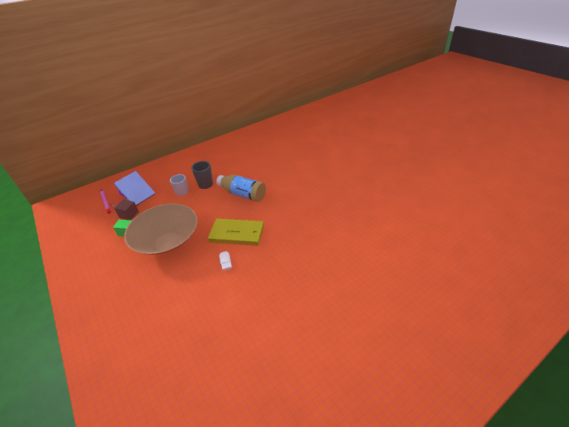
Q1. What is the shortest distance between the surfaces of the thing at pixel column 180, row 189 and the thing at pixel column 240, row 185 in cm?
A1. 8 centimetres

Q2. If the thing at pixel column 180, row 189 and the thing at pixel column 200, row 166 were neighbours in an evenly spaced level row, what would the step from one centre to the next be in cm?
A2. 7 centimetres

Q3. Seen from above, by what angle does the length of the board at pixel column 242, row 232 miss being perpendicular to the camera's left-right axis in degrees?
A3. 79 deg

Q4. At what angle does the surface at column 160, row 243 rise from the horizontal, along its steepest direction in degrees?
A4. 1 deg

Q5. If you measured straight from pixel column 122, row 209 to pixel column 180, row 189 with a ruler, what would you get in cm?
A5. 15 centimetres

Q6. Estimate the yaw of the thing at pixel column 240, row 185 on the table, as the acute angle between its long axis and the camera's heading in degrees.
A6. 59 deg

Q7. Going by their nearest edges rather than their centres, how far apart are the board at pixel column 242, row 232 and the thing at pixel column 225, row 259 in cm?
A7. 3 centimetres

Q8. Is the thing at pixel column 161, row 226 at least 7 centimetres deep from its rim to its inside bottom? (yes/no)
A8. no

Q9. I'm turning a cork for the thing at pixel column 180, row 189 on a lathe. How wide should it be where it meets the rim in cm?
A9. 4 centimetres

